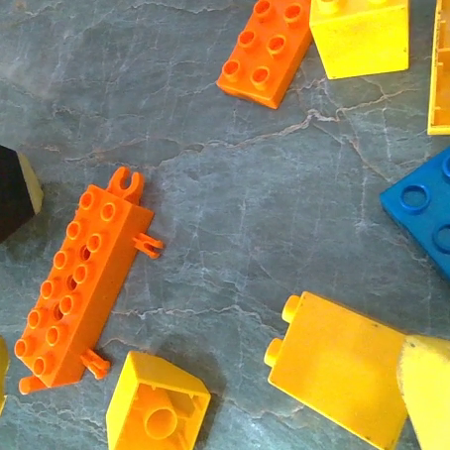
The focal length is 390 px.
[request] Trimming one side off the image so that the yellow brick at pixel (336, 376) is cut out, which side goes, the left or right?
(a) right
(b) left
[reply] a
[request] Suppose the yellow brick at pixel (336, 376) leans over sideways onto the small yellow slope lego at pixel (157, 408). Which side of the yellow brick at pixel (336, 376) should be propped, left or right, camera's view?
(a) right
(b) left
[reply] b
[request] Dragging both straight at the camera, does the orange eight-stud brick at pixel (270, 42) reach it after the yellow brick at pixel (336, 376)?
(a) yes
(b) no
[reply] a
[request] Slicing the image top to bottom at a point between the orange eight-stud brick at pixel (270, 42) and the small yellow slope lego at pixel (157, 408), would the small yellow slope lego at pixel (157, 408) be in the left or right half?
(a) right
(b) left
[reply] b
